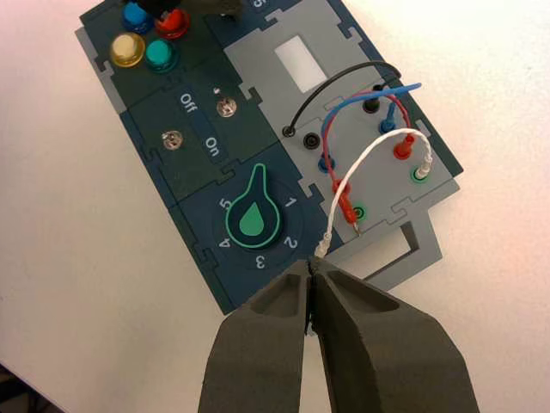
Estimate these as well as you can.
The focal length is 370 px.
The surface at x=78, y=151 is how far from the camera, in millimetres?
422 millimetres
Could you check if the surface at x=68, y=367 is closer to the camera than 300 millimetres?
No
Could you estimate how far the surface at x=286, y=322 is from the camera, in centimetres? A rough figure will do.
8 centimetres
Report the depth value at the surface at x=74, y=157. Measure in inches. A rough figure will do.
17 inches
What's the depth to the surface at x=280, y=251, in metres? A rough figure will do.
0.29 metres
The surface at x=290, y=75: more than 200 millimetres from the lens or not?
Yes
